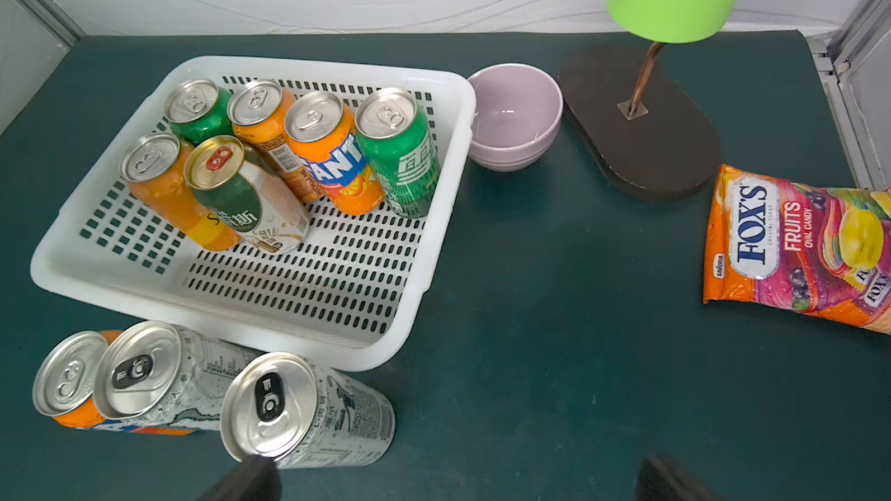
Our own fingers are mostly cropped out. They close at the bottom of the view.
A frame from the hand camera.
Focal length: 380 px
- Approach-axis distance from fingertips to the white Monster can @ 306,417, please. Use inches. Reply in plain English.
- Looking down the gripper's axis, the fingertips are behind the white Monster can @ 306,417 by 3.2 in.
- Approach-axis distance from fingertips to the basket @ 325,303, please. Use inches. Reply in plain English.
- Looking down the gripper's axis, the fingertips are behind the basket @ 325,303 by 10.5 in.
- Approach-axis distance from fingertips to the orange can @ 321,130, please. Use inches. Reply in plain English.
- Looking down the gripper's axis, the fingertips are behind the orange can @ 321,130 by 11.0 in.
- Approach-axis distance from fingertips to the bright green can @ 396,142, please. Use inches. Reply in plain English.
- Looking down the gripper's axis, the fingertips are behind the bright green can @ 396,142 by 10.5 in.
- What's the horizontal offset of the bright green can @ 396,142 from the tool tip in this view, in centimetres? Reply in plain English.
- The lateral move that lines the hand up with the bright green can @ 396,142 is 4.7 cm to the left.
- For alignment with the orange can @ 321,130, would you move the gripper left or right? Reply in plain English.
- To reach the orange can @ 321,130, the hand has to go left.
